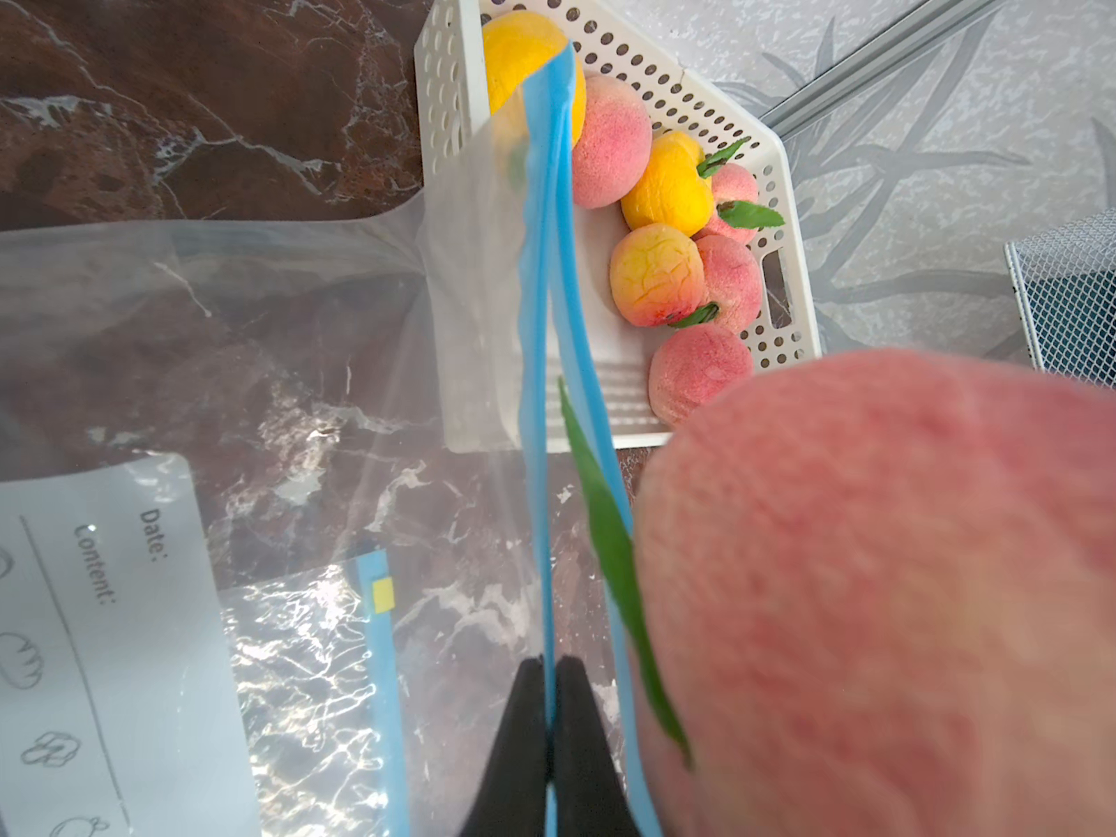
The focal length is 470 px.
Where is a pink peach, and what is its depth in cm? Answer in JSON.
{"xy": [702, 361], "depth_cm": 33.6}
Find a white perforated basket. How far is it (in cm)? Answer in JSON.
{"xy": [688, 106], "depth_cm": 37.3}
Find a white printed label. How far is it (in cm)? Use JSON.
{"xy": [50, 585], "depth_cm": 16.0}
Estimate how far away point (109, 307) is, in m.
0.182
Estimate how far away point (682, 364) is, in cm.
34.2
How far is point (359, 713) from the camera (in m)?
0.213
